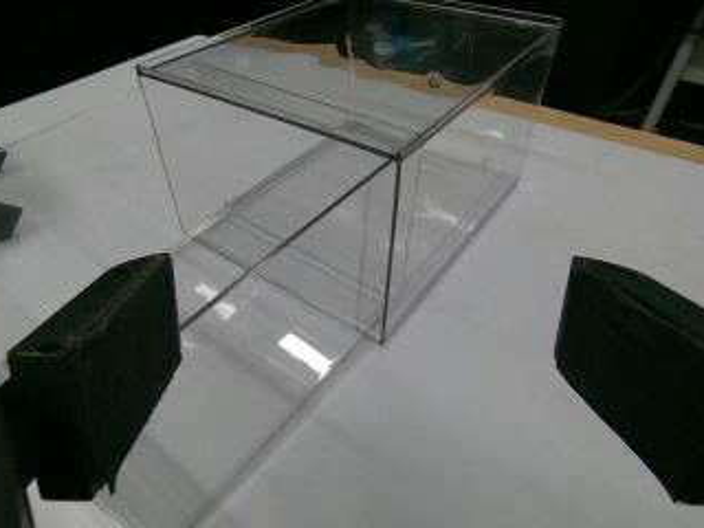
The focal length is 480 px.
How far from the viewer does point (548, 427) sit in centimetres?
21.8

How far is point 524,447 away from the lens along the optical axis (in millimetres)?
211

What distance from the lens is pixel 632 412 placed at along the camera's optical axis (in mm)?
79

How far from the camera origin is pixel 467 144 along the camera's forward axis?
227mm

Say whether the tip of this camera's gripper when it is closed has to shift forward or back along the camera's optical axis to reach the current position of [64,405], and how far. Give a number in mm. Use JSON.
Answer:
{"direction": "back", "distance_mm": 51}

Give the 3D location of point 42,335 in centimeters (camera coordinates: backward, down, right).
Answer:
(-6.3, 1.0, -4.2)

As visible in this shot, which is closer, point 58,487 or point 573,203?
point 58,487

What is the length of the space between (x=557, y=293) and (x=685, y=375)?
0.723ft

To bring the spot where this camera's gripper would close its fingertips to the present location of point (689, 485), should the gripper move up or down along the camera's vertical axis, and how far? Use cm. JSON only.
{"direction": "down", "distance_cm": 2.5}

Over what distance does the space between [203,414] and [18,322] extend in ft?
0.440

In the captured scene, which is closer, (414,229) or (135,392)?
(135,392)

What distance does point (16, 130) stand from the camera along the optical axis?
1.383 feet

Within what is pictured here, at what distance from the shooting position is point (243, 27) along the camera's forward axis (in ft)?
0.887

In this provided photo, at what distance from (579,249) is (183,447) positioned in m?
0.255

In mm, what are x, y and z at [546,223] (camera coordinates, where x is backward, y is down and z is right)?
(-325, -27, 130)

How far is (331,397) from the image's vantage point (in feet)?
0.743

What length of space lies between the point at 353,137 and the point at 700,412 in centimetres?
14.1

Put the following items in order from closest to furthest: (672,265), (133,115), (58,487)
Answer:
(58,487), (133,115), (672,265)

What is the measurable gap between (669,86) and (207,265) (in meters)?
1.693

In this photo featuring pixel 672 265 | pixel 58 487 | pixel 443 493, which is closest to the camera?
pixel 58 487

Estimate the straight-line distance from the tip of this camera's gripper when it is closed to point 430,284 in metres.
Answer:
0.174

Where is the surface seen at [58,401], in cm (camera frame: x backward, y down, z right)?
(-6.1, 1.8, -3.9)

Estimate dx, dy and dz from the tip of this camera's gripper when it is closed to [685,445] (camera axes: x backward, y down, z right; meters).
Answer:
(0.043, 0.019, 0.044)

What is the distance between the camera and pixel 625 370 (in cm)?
8.0

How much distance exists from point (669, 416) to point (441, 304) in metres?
0.199

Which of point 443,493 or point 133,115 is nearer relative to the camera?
point 443,493

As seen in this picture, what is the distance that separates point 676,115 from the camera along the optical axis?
5.757ft
